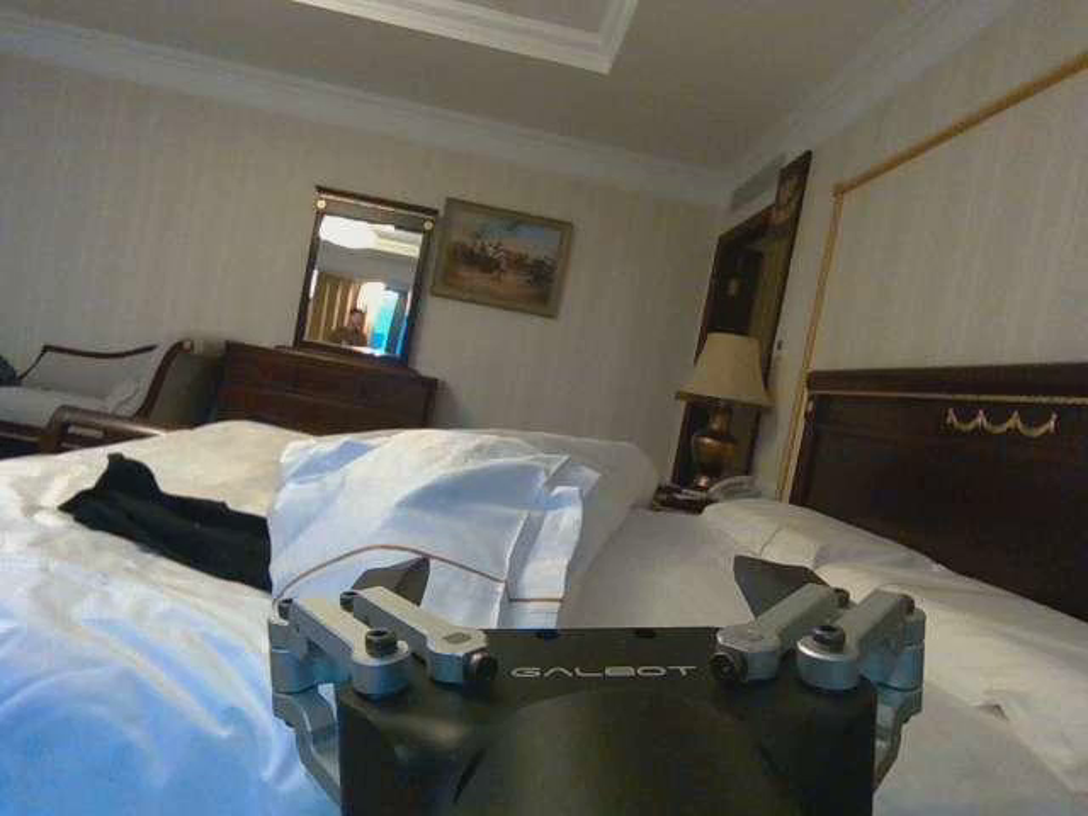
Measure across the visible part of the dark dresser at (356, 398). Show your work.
Physical size ≈ 111.5 cm
Opposite edges: (222, 379), (431, 409)
Apparent size = sqrt((431 - 222)^2 + (409 - 379)^2) = 211 px
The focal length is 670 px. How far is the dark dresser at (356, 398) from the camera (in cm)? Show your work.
Distance = focal length * physical size / apparent size = 670 * 111.5 / 211 = 354.1 cm
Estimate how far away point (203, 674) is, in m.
0.638
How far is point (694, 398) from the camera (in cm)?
302.0
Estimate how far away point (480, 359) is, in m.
4.178
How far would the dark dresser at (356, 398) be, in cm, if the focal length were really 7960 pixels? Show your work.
Distance = focal length * physical size / apparent size = 7960 * 111.5 / 211 = 4206.4 cm
